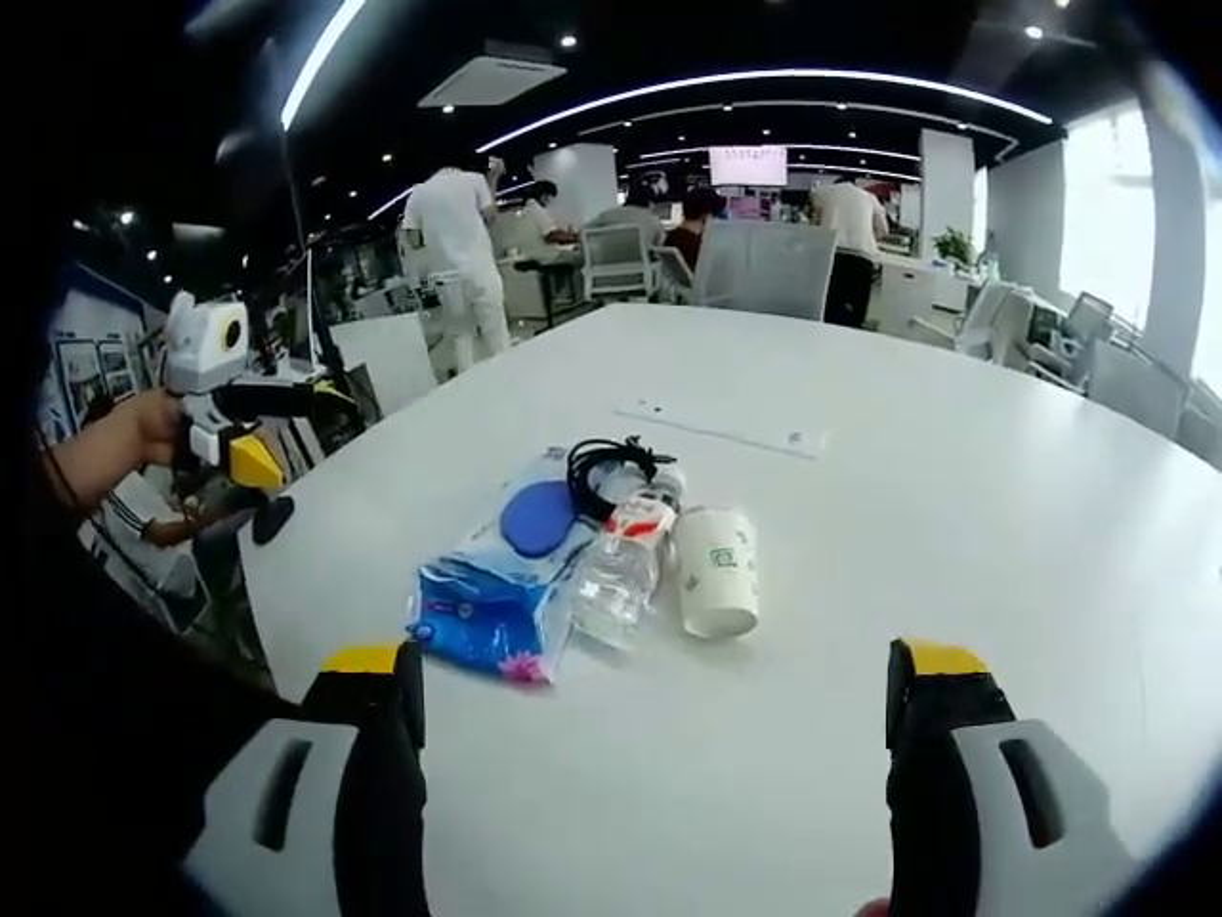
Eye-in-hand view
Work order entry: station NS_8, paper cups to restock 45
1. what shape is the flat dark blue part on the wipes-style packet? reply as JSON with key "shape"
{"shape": "oval"}
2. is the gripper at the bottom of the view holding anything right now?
No, its jaws are open with nothing between them.
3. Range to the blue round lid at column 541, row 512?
403 mm from the camera.
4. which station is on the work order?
Station NS_8
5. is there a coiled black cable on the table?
Yes, a coiled black cable is lying with the other items on the table.
